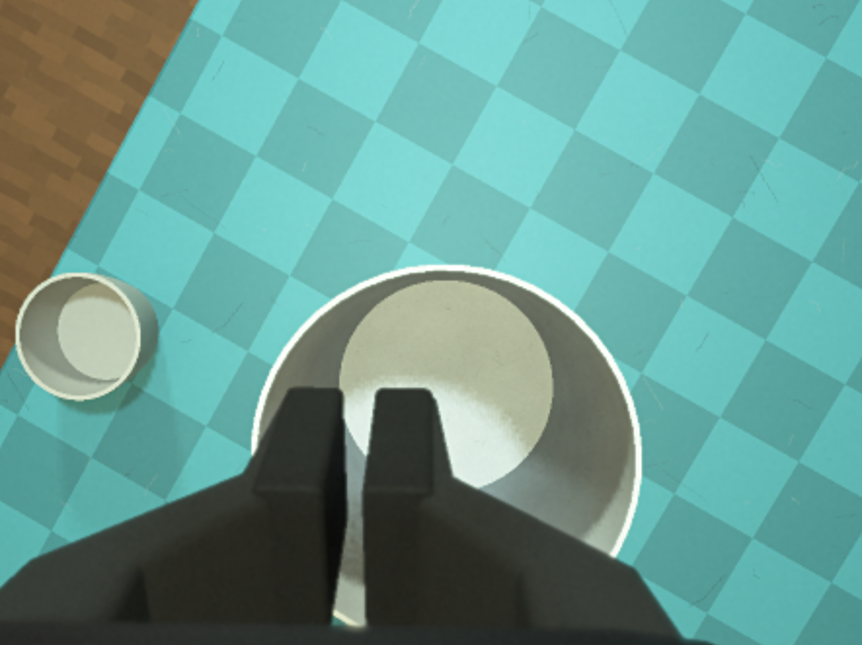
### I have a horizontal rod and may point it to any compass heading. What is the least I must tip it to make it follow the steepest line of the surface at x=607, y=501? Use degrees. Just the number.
90

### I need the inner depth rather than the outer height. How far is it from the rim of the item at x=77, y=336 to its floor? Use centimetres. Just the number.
2

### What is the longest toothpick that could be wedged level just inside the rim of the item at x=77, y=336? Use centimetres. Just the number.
4

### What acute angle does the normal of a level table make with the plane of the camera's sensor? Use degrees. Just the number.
86

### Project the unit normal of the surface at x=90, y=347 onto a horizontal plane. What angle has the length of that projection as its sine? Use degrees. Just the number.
0

